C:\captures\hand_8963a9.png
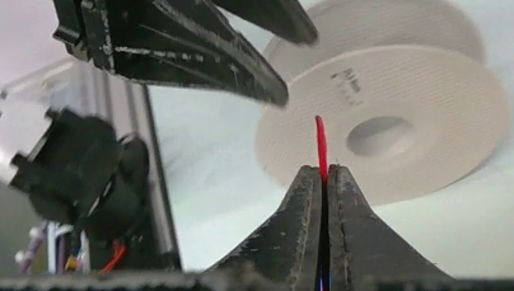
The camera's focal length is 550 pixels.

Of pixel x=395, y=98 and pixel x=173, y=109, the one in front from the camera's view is pixel x=395, y=98.
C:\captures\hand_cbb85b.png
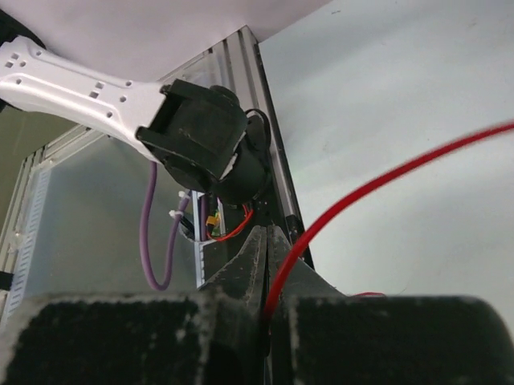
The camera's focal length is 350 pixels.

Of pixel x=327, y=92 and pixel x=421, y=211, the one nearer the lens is pixel x=421, y=211.
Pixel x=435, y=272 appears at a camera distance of 27.4cm.
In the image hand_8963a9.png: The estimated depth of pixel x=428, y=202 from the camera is 48.8cm.
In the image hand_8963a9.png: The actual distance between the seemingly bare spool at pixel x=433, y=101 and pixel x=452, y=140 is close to 5.7cm.
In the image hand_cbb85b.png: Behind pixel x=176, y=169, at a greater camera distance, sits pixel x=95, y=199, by 25.9cm.
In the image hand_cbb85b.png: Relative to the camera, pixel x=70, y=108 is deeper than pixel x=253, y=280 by 23.5cm.
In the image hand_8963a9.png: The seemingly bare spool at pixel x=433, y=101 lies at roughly 38.4cm from the camera.
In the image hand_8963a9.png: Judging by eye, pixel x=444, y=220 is 47.2cm from the camera.
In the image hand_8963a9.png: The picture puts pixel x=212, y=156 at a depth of 60.8cm.
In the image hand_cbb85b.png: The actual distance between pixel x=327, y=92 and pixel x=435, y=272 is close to 24.2cm.
